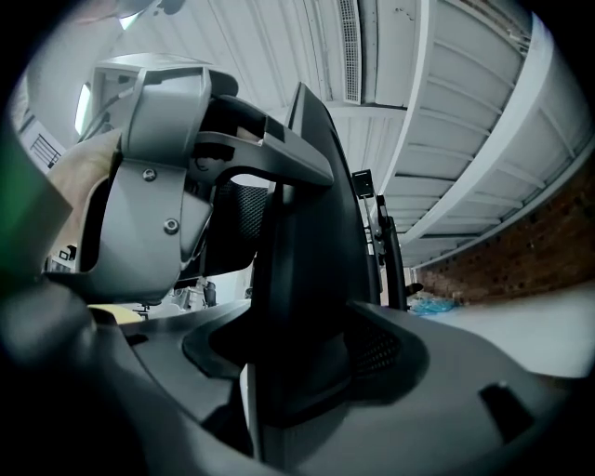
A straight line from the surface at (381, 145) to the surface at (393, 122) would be 35.7 cm long.
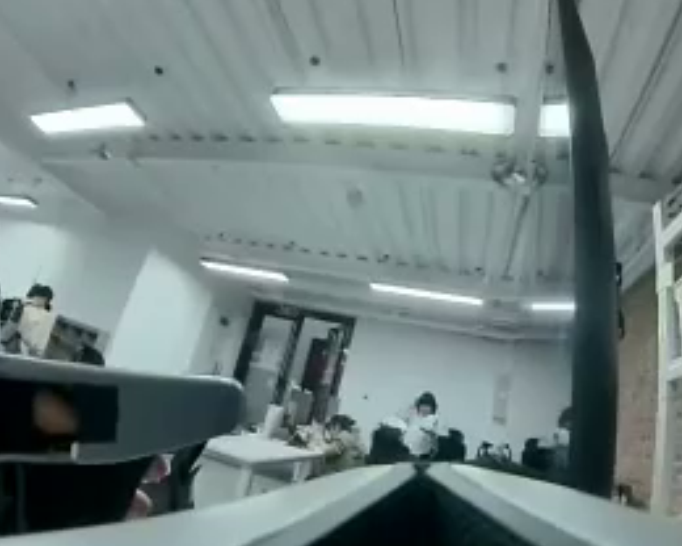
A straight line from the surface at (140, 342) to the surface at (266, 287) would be 158.0 cm long.
